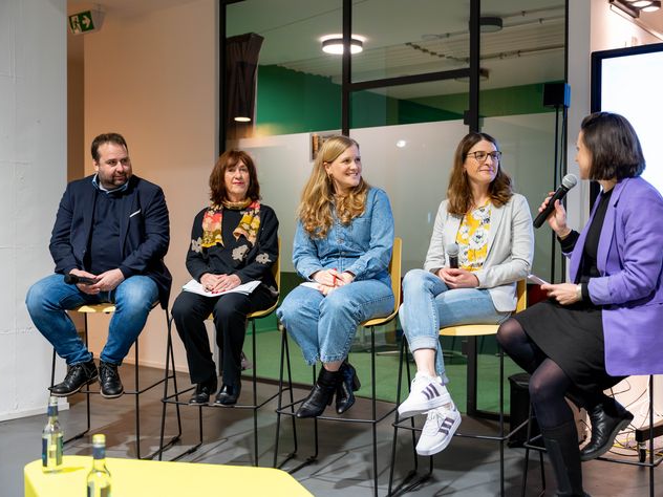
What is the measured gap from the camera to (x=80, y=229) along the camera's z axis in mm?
3982

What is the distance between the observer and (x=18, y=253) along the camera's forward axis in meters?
4.64

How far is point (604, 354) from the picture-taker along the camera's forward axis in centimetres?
267

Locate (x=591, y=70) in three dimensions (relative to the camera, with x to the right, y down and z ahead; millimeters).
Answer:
(1324, -906, 3886)

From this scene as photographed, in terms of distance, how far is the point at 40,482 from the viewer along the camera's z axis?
7.01 ft

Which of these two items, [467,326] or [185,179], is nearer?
[467,326]

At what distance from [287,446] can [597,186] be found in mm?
2047

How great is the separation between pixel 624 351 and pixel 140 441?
254cm

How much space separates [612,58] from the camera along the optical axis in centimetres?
378

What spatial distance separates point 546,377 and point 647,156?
5.11 ft

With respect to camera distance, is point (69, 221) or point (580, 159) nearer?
point (580, 159)

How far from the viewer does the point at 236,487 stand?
6.79 feet

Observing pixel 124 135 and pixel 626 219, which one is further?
pixel 124 135

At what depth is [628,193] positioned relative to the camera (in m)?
2.71

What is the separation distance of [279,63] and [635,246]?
3514 millimetres

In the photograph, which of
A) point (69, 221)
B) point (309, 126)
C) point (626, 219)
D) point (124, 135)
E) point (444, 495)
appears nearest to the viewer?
point (626, 219)

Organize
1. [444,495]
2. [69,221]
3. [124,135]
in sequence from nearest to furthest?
[444,495] → [69,221] → [124,135]

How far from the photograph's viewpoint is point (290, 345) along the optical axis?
546 centimetres

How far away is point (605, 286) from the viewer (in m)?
2.66

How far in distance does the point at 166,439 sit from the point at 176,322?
828mm

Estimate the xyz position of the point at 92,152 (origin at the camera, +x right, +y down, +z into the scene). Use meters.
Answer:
(-1.23, -0.50, 3.99)

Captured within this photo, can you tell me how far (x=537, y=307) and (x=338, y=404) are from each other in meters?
1.00

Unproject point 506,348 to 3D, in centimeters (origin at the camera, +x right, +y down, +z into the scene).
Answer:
(68, 39, 296)
